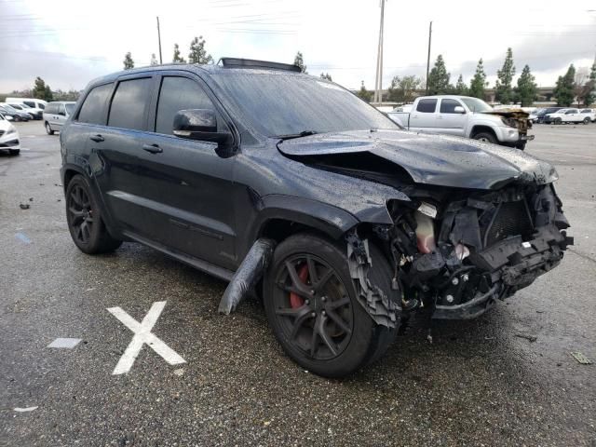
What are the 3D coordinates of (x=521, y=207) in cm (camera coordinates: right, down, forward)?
(142, -10, 293)

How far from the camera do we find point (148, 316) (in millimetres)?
3564

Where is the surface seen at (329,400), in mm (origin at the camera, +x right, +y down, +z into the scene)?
(172, 976, 2541)

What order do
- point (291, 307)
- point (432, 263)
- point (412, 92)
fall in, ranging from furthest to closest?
point (412, 92) > point (291, 307) > point (432, 263)

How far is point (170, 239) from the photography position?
374 cm

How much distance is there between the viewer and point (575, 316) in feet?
11.7

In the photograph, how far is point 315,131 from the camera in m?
3.31

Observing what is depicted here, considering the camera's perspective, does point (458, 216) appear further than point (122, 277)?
No

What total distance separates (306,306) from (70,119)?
3.83 metres

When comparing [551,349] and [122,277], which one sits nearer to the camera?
[551,349]

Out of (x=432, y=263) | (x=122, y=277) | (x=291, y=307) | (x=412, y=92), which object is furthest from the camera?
(x=412, y=92)

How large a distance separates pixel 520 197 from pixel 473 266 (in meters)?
0.64

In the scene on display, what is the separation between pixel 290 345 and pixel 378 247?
84 cm

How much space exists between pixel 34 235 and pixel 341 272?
488cm

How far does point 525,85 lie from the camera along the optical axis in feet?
230

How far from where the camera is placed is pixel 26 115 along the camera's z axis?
137 ft

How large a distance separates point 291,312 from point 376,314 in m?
0.66

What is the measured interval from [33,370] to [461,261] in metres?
2.62

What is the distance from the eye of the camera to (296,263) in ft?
9.00

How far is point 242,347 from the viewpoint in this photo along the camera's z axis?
3.10 m

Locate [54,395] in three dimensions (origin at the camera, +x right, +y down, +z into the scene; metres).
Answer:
(-1.36, 0.96, 2.58)

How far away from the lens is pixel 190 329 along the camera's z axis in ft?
11.0

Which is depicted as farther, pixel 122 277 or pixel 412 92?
pixel 412 92
